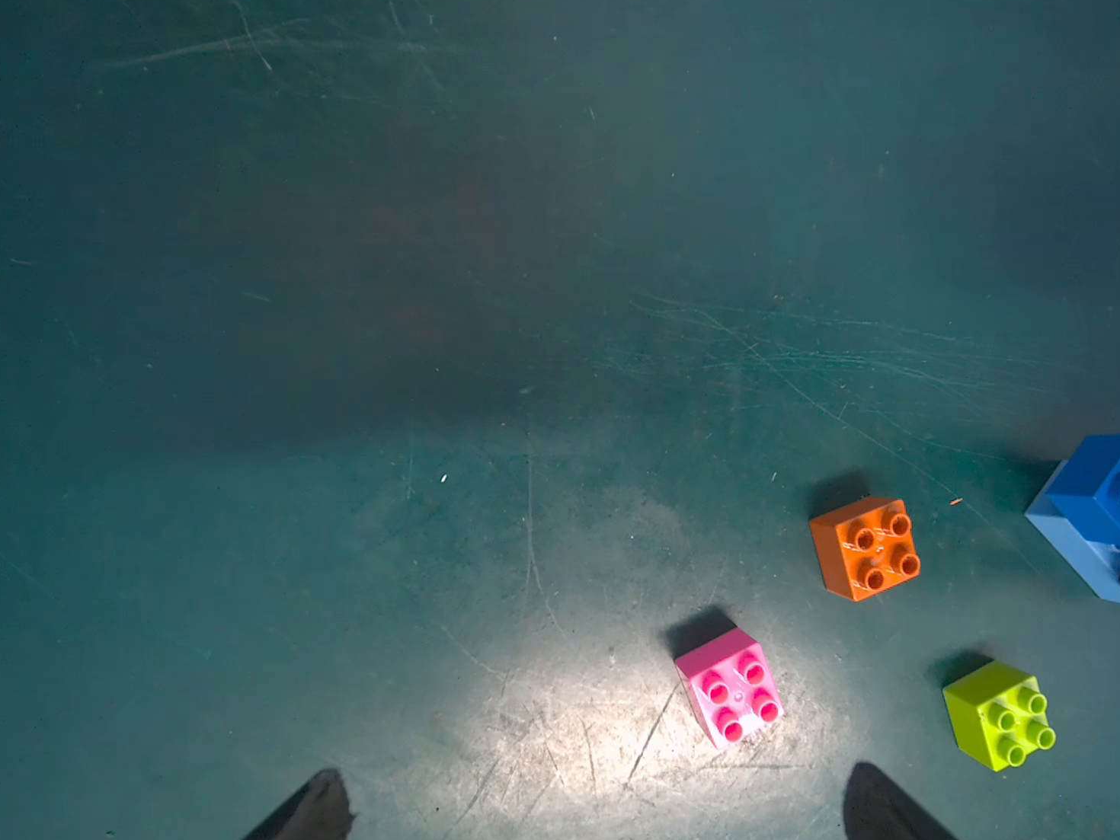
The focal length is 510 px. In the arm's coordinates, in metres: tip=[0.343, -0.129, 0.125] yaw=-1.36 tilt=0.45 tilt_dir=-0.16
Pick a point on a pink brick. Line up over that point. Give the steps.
Pink brick: at (728, 679)
Where the gripper would land: (549, 589)
Error right in the picture: about 0.067 m
Error up in the picture: about -0.032 m
Picture right, in the arm's axes = (cos(yaw), sin(yaw)) = (cos(-1.36), sin(-1.36)) = (0.209, -0.978)
Picture up, in the arm's axes = (-sin(yaw), cos(yaw)) = (0.978, 0.209)
Move = error right * picture right + error up * picture up = 0.067 * (0.209, -0.978) + (-0.032) * (0.978, 0.209) = (-0.017, -0.072) m
Goal = tip + move = (0.343, -0.129) + (-0.017, -0.072) = (0.326, -0.201) m
Distance to move = sqrt((-0.017)^2 + (-0.072)^2) = 0.074 m
Lined up to begin with (within 0.02 m)? 0.074 >= 0.02, so no
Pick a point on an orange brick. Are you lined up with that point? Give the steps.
Orange brick: at (860, 536)
Where the gripper would land: (549, 589)
Error right in the picture: about 0.121 m
Error up in the picture: about 0.019 m
Picture right, in the arm's axes = (cos(yaw), sin(yaw)) = (cos(-1.36), sin(-1.36)) = (0.209, -0.978)
Picture up, in the arm's axes = (-sin(yaw), cos(yaw)) = (0.978, 0.209)
Move = error right * picture right + error up * picture up = 0.121 * (0.209, -0.978) + 0.019 * (0.978, 0.209) = (0.044, -0.114) m
Goal = tip + move = (0.343, -0.129) + (0.044, -0.114) = (0.387, -0.243) m
Distance to move = sqrt(0.044^2 + (-0.114)^2) = 0.122 m
Lined up (within 0.02 m)? 0.122 >= 0.02, so no
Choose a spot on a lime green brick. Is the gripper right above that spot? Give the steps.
Lime green brick: at (997, 701)
Where the gripper would land: (549, 589)
Error right in the picture: about 0.193 m
Error up in the picture: about -0.052 m
Picture right, in the arm's axes = (cos(yaw), sin(yaw)) = (cos(-1.36), sin(-1.36)) = (0.209, -0.978)
Picture up, in the arm's axes = (-sin(yaw), cos(yaw)) = (0.978, 0.209)
Move = error right * picture right + error up * picture up = 0.193 * (0.209, -0.978) + (-0.052) * (0.978, 0.209) = (-0.011, -0.200) m
Goal = tip + move = (0.343, -0.129) + (-0.011, -0.200) = (0.332, -0.329) m
Distance to move = sqrt((-0.011)^2 + (-0.200)^2) = 0.200 m
Lined up (within 0.02 m)? 0.200 >= 0.02, so no
